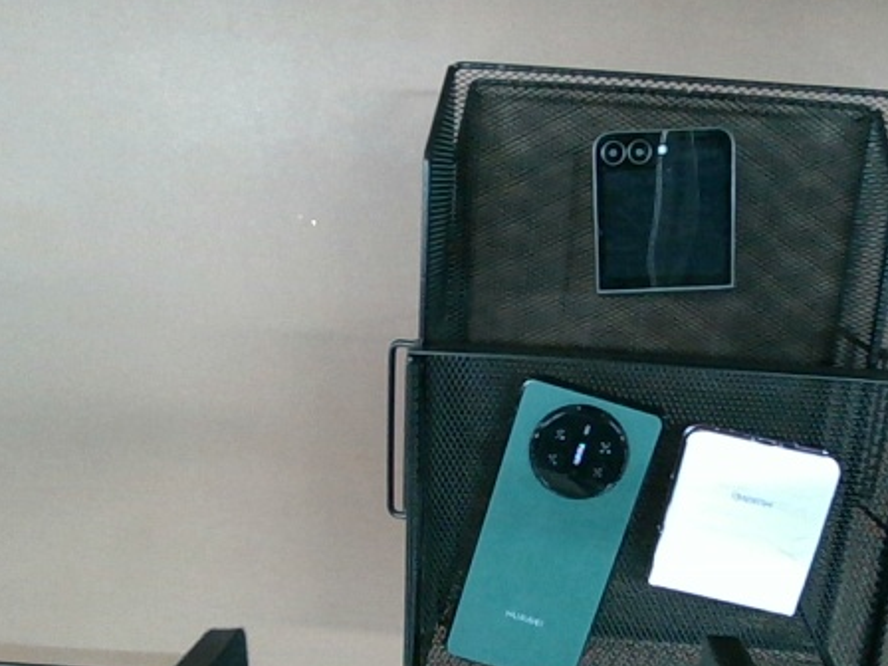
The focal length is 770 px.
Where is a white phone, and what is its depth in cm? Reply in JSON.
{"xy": [746, 520], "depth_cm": 36.8}
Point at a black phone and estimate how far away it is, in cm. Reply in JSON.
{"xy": [665, 211], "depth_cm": 47.3}
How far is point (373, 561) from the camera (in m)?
0.535
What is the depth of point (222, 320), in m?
0.500
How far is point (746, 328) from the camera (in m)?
0.490
